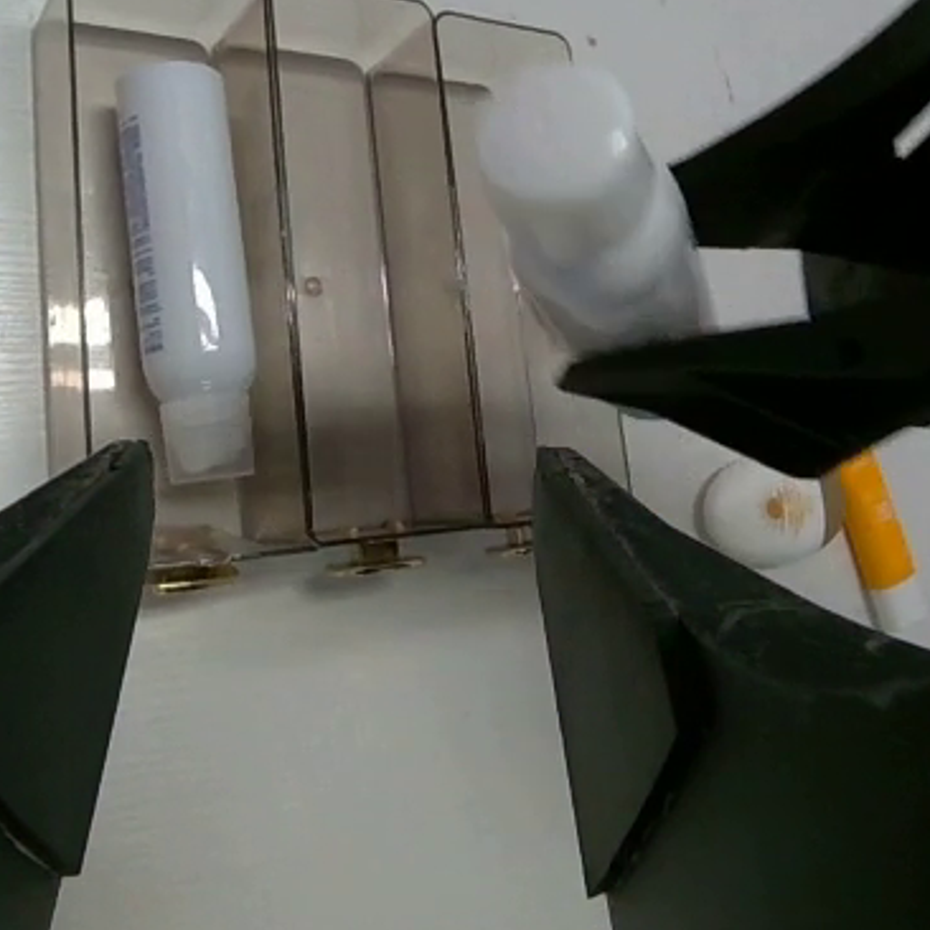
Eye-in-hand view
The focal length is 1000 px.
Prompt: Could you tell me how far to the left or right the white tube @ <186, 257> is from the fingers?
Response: Left 2.6 inches.

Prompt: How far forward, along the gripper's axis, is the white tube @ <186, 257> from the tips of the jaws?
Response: About 7.1 inches.

